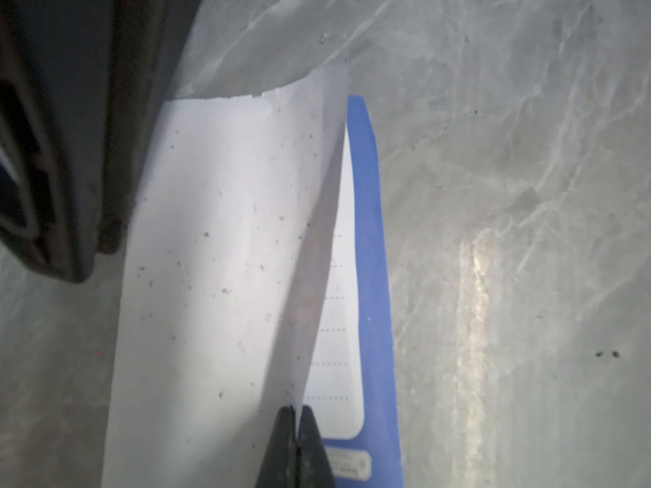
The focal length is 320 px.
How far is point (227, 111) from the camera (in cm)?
12.1
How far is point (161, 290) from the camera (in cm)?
10.8
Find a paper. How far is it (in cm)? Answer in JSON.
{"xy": [228, 268], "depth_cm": 10.8}
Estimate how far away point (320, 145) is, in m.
0.115
